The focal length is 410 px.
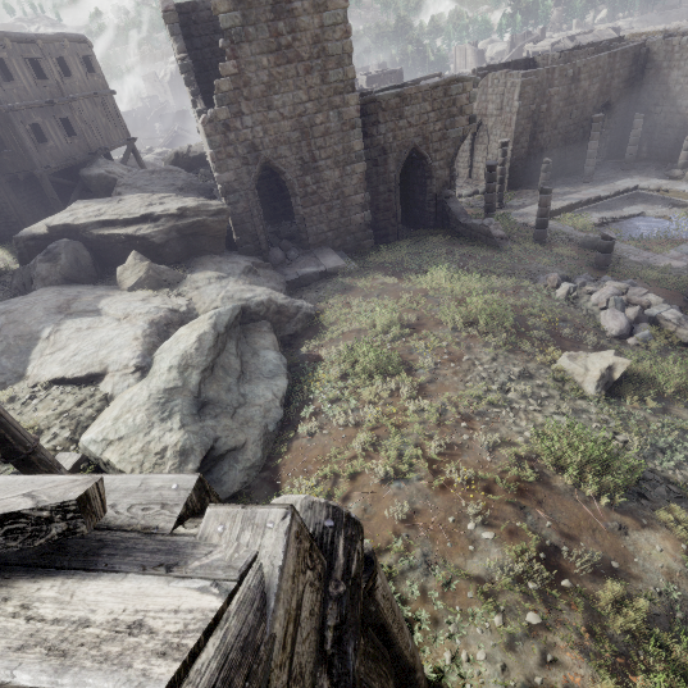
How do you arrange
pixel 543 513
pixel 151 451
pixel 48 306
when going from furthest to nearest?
pixel 48 306 > pixel 151 451 > pixel 543 513

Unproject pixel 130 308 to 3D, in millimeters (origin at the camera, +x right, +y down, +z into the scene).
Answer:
(-5809, -962, 10808)

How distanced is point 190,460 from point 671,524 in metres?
7.68

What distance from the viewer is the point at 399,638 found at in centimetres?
288

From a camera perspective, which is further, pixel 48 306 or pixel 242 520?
pixel 48 306

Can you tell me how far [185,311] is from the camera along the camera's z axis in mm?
11179

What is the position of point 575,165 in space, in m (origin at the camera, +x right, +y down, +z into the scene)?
(16.80, -12.95, 31.00)

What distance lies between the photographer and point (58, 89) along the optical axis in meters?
21.8

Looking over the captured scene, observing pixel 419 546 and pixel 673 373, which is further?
pixel 673 373

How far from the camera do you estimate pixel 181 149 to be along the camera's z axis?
101ft

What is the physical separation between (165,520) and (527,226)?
25.0 m

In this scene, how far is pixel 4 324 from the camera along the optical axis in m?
10.6

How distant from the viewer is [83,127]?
76.4 feet

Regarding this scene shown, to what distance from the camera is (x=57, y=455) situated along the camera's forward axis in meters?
6.66

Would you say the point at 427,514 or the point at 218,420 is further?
the point at 218,420

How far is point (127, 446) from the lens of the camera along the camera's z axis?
22.7 ft

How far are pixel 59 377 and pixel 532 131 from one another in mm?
30766

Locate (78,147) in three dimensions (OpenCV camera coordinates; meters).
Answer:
(-15.21, -11.19, 22.80)

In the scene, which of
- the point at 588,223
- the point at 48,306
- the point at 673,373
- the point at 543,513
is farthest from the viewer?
the point at 588,223

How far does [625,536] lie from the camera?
629 cm

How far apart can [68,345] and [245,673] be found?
10846 millimetres

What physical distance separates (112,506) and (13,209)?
86.3ft

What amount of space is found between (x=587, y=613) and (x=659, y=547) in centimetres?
186
